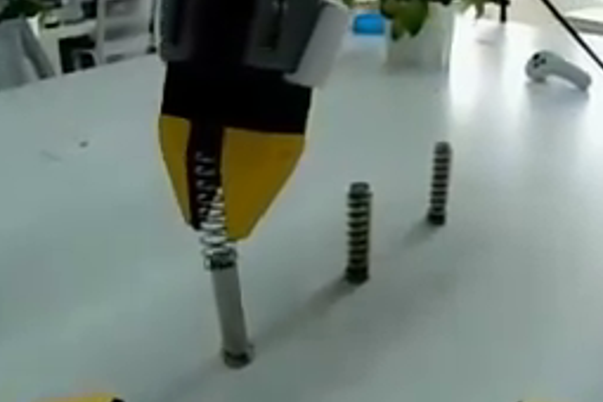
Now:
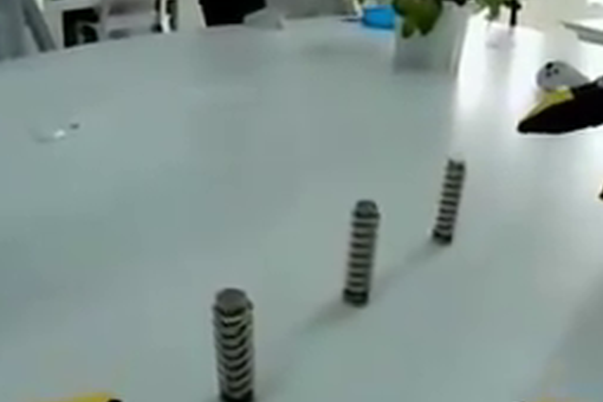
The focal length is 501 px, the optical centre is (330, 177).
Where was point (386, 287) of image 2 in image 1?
[384, 264]
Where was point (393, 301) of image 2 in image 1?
[391, 278]
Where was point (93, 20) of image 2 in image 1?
[89, 46]
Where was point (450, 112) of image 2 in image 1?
[443, 107]
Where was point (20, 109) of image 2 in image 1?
[28, 133]
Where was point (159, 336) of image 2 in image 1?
[178, 320]
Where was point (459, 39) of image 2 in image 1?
[447, 37]
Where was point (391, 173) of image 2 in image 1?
[386, 166]
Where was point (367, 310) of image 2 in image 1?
[366, 287]
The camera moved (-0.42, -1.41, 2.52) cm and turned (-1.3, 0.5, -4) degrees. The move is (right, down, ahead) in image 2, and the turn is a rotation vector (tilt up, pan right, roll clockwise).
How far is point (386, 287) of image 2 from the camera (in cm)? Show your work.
In image 1: (384, 264)
Lens distortion: small
With the camera's turn undone = (384, 264) rotated by (1.3, -0.5, 4) degrees = (374, 256)
Shift in y = 256 - 287 = -31 px
Pixels from centre = 256 - 177 = 79 px
Depth = (focal length * move down - pixels from centre * move ahead) / shift = (501 * (-1.41) - 79 * 2.52) / (-31) = (-706.41 - 199.08) / (-31) = -905.49 / (-31) = 29.2 cm
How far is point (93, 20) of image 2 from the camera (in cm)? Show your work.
In image 1: (89, 46)
Lens distortion: too large to triangulate
Estimated depth ≈ 288.4 cm
